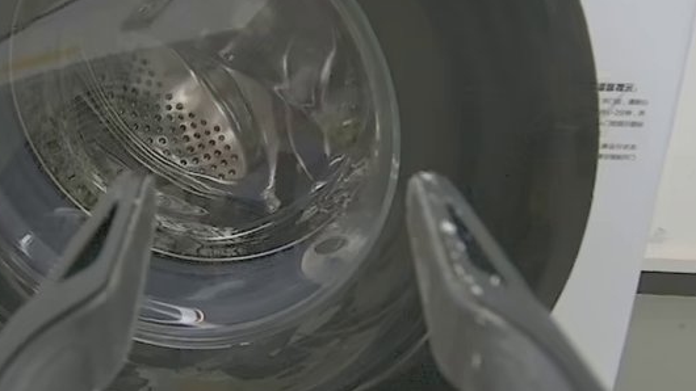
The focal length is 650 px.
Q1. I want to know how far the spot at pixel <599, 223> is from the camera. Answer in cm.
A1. 37.2 centimeters

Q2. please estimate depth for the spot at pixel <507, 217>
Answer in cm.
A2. 34.5 centimeters

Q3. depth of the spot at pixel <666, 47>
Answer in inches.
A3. 13.0 inches

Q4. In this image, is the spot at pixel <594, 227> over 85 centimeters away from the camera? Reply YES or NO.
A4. NO

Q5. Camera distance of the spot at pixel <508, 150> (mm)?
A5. 333 millimeters

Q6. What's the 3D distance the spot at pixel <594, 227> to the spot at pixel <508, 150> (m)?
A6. 0.078 meters

